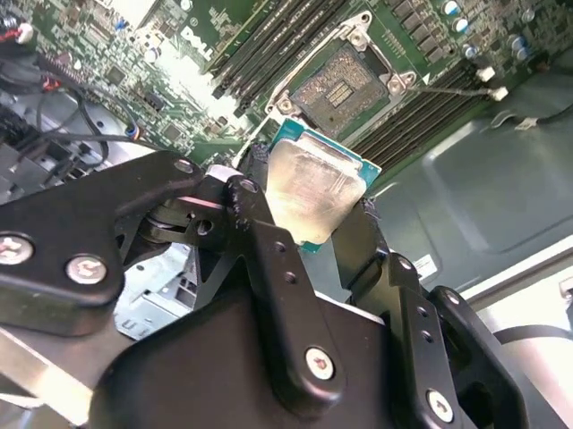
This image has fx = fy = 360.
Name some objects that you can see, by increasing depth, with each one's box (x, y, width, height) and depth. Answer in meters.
black RAM slot: [233, 0, 91, 97]; 0.247 m
black RAM slot: [235, 0, 111, 116]; 0.258 m
black RAM slot: [214, 0, 110, 94]; 0.259 m
black RAM slot: [352, 62, 123, 91]; 0.261 m
black RAM slot: [209, 0, 94, 78]; 0.263 m
metal CPU socket: [291, 45, 97, 93]; 0.270 m
green computer motherboard: [4, 0, 569, 171]; 0.271 m

